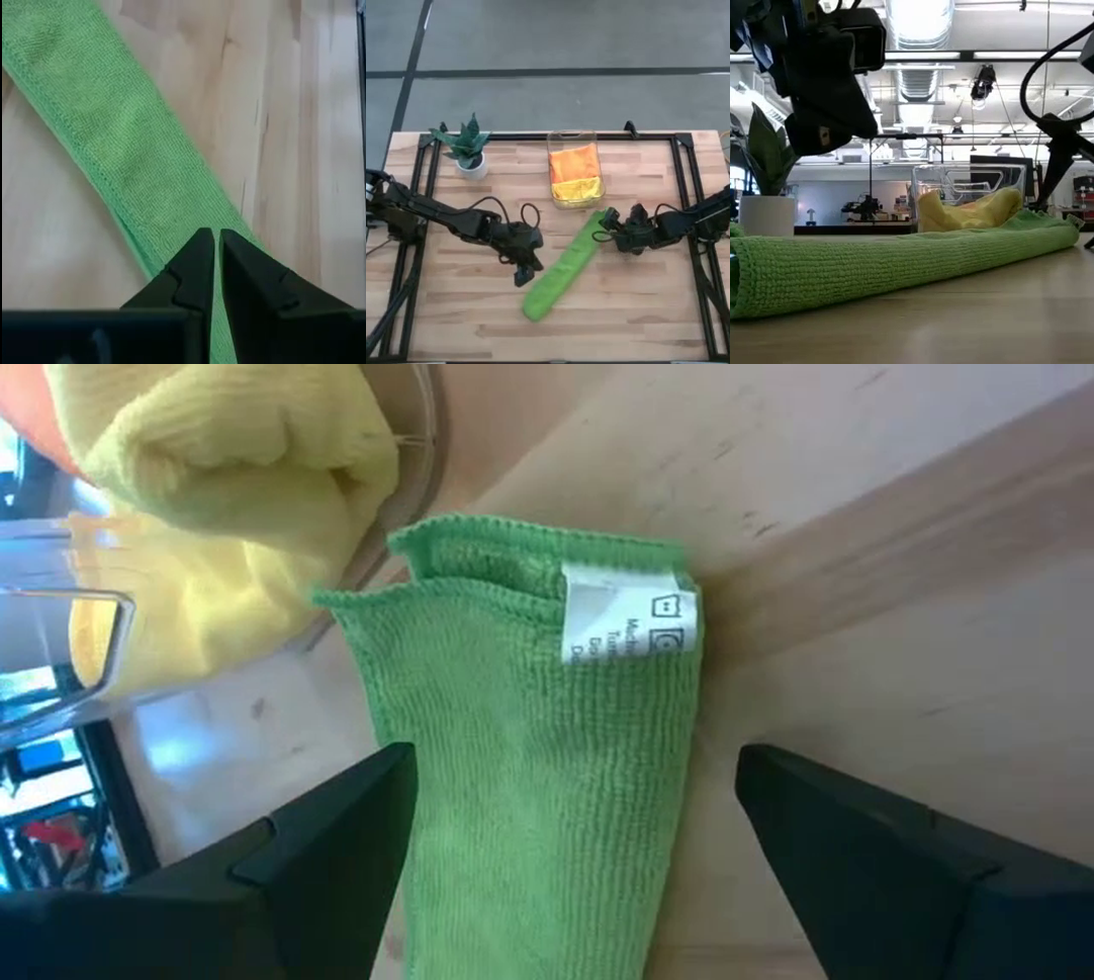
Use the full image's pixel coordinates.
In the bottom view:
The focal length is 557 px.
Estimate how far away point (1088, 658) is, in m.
0.074
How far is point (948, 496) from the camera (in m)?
0.079
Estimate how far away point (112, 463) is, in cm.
10.5
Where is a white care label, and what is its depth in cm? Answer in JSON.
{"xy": [625, 618], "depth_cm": 9.9}
